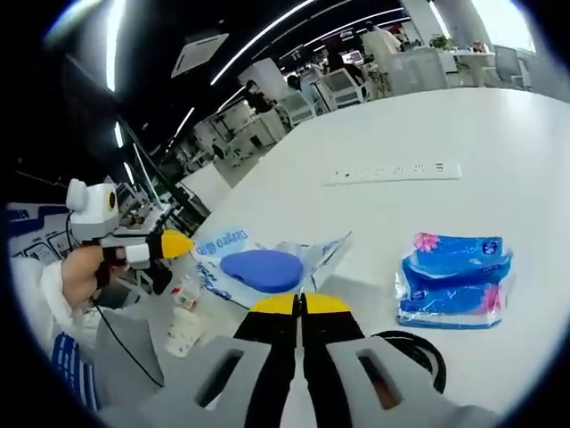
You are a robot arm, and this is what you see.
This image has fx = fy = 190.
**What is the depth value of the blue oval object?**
about 6.9 in

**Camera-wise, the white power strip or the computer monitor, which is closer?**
the white power strip

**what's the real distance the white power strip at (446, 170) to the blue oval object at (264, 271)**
about 13.0 in

